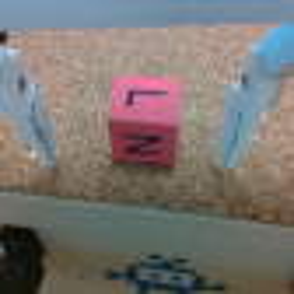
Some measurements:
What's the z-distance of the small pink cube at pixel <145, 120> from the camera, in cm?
18.2cm.
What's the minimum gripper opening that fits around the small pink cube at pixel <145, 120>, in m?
0.033m.
